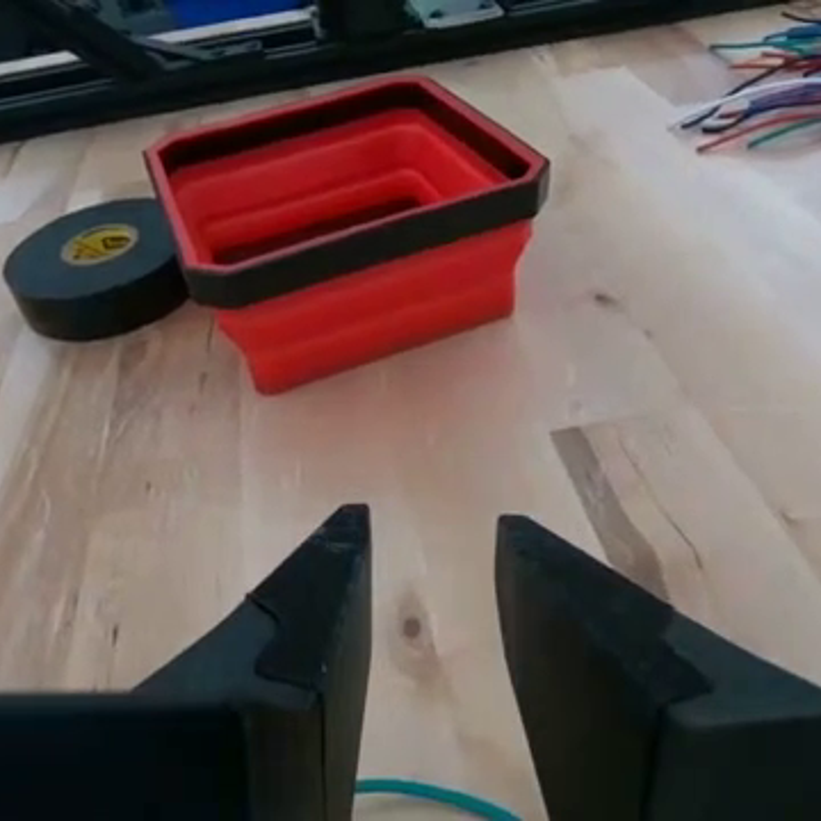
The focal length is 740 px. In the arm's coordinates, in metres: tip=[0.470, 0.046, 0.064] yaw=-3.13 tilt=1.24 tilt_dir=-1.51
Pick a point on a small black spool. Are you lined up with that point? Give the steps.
Small black spool: pixel (94, 277)
Going straight down, the gripper lands at: (472, 748)
Error right in the image ≈ -0.120 m
Error up in the image ≈ 0.171 m
Image right, in the arm's axes = (cos(yaw), sin(yaw)) = (cos(-3.13), sin(-3.13)) = (-1.000, -0.012)
Image up, in the arm's axes = (-sin(yaw), cos(yaw)) = (0.012, -1.000)
Move = error right × image right + error up × image up = -0.120 × (-1.000, -0.012) + 0.171 × (0.012, -1.000) = (0.122, -0.170) m
Target = tip + move = (0.470, 0.046) + (0.122, -0.170) = (0.592, -0.124) m
Distance to move = √(0.122² + (-0.170)²) = 0.209 m
Lined up (within 0.02 m)? 0.209 ≥ 0.02, so no
